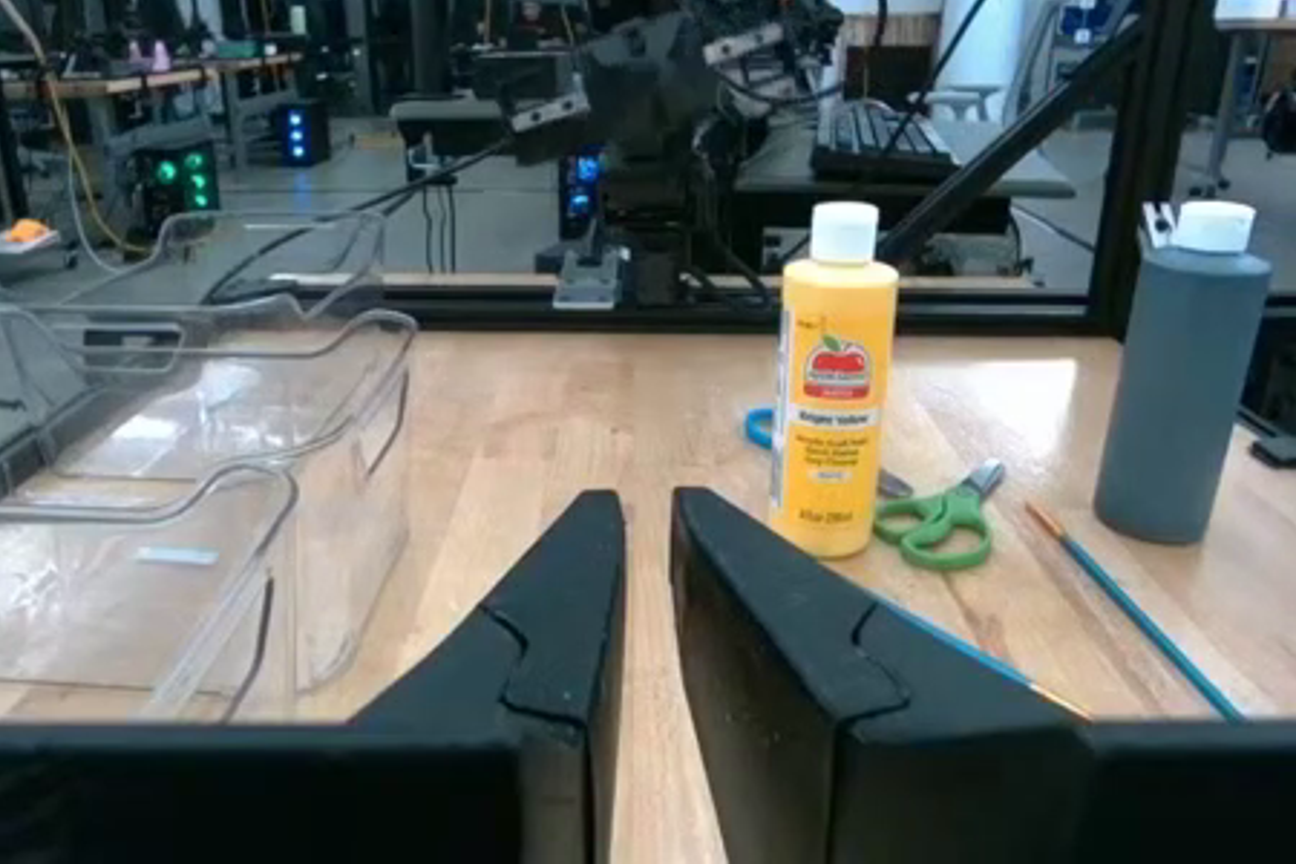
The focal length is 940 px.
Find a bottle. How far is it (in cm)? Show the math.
Pixel: (839, 286)
Edges: (780, 376), (887, 383)
Span in the image = sqrt((887 - 780)^2 + (383 - 376)^2) = 107 px
True span ≈ 4.6 cm
Depth = focal length * true span / span in the image = 940 * 4.6 / 107 = 40.4 cm
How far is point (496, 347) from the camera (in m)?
0.74
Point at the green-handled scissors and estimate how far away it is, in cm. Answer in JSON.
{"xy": [917, 522], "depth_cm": 47.1}
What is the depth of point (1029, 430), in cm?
57.6
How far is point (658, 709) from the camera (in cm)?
35.1
